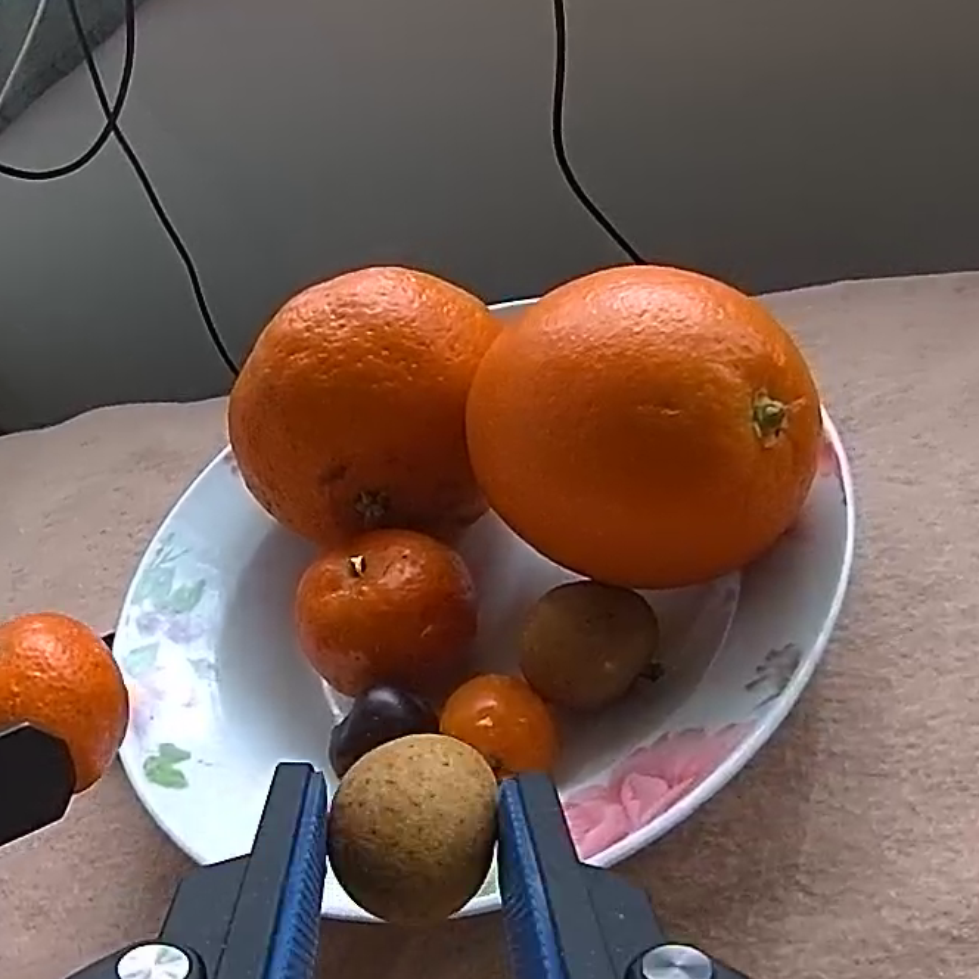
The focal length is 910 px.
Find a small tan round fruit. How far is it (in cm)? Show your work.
Pixel: (415, 802)
Endpoints: (412, 736), (412, 923)
Size in the image = 923 - 736 = 187 px
True size ≈ 2.7 cm
Distance from the camera = focal length · true size / size in the image = 910 · 2.7 / 187 = 13.1 cm
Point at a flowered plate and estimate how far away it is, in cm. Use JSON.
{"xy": [227, 702], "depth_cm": 21.7}
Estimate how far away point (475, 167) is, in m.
0.393
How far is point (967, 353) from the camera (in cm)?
21.7
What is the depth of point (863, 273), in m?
0.374
